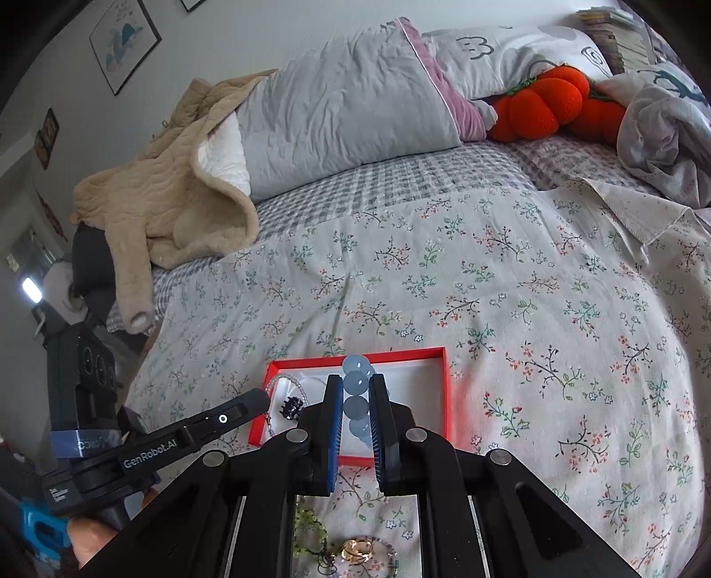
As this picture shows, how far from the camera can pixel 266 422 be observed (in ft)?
0.810

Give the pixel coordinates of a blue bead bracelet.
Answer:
[357,391]

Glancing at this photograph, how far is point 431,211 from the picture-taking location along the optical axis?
1.279 ft

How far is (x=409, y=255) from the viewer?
39.4 centimetres

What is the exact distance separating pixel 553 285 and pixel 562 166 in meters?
0.311

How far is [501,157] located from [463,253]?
0.350 metres

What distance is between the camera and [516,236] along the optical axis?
0.326 m

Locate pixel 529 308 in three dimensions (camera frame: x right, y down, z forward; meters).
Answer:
(0.188, -0.005, 0.256)

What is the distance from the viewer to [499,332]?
0.255 metres

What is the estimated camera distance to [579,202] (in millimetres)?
297

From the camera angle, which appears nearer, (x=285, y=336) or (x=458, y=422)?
(x=458, y=422)

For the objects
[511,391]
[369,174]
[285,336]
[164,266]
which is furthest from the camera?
[164,266]

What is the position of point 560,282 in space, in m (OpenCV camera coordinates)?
(0.246, -0.037, 0.263)

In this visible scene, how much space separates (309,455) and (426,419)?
14.7cm

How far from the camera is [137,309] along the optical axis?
0.668 meters

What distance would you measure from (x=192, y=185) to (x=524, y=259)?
0.984 m

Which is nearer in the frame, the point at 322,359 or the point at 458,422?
the point at 458,422

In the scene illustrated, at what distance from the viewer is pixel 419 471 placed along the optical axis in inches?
2.67
